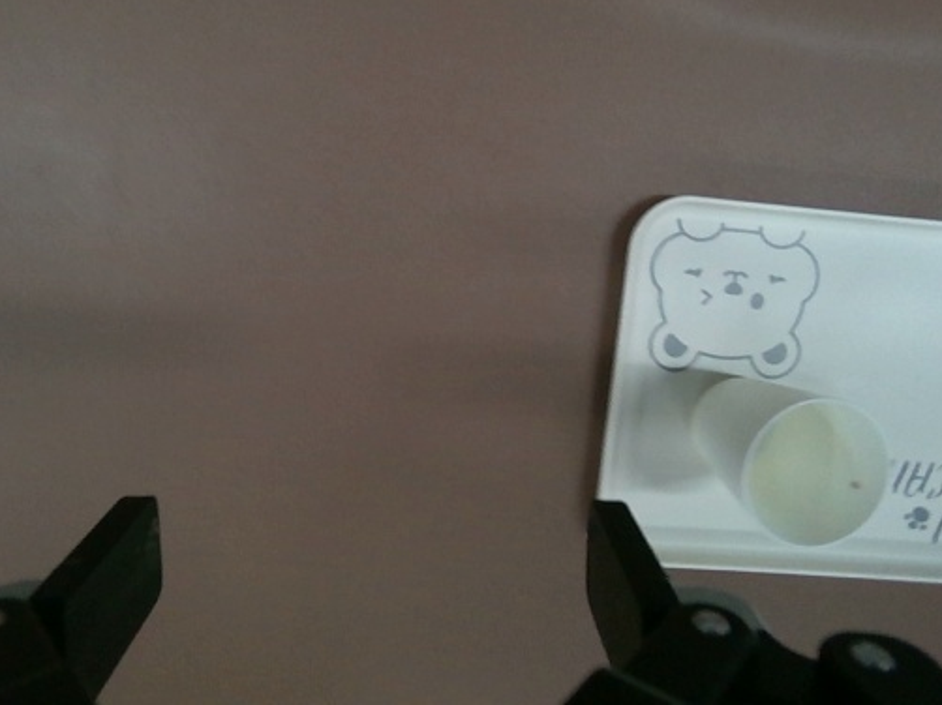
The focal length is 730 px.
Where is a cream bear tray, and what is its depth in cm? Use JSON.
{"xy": [877, 312], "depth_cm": 43.4}
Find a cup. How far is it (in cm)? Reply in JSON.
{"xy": [770, 447], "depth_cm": 36.3}
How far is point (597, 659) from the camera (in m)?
0.446
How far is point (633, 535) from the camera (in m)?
0.132
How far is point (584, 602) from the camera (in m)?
0.442
